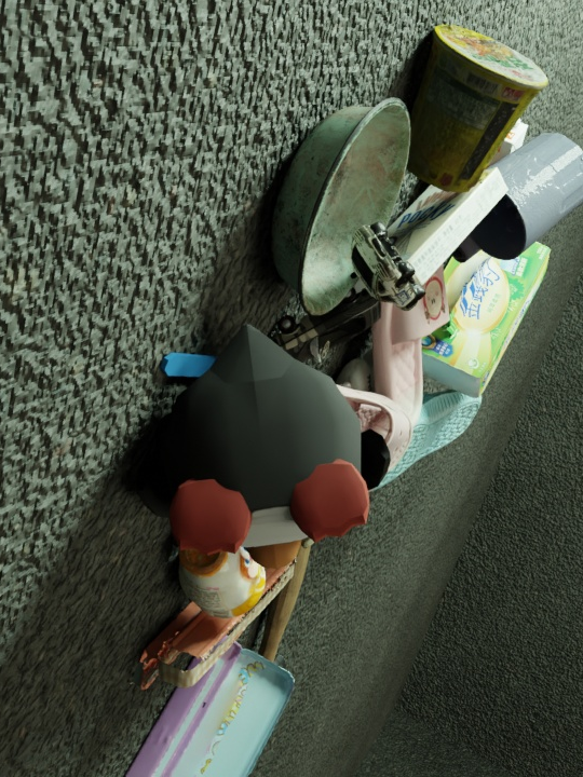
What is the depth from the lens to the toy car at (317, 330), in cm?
75.7
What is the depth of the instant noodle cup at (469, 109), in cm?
80.2
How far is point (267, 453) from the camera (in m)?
0.611
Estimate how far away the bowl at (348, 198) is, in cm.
68.5
